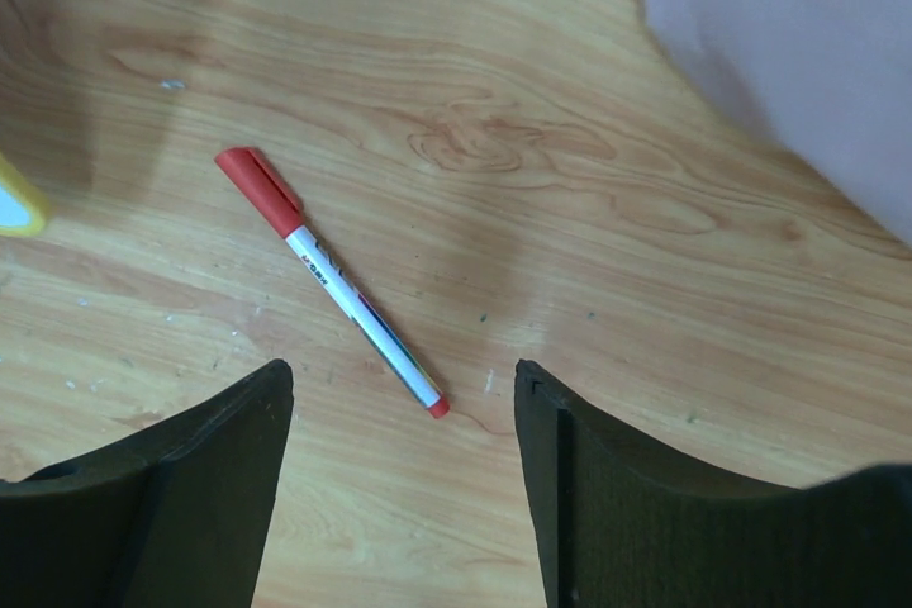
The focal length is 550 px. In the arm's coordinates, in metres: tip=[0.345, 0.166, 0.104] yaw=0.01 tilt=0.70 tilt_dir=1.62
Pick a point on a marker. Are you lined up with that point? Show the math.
Marker: pixel (241, 161)
Where the gripper would land if lowered straight down: (417, 312)
Offset right in the image ≈ -0.069 m
Offset up in the image ≈ 0.063 m
Image right, in the arm's axes = (cos(yaw), sin(yaw)) = (cos(0.01), sin(0.01)) = (1.000, 0.010)
Image up, in the arm's axes = (-sin(yaw), cos(yaw)) = (-0.010, 1.000)
Move = offset right × image right + offset up × image up = -0.069 × (1.000, 0.010) + 0.063 × (-0.010, 1.000) = (-0.070, 0.062) m
New position = tip + move = (0.345, 0.166) + (-0.070, 0.062) = (0.275, 0.228) m
Length of the move = √((-0.070)² + 0.062²) = 0.094 m
Lined up (within 0.02 m)? 0.094 ≥ 0.02, so no
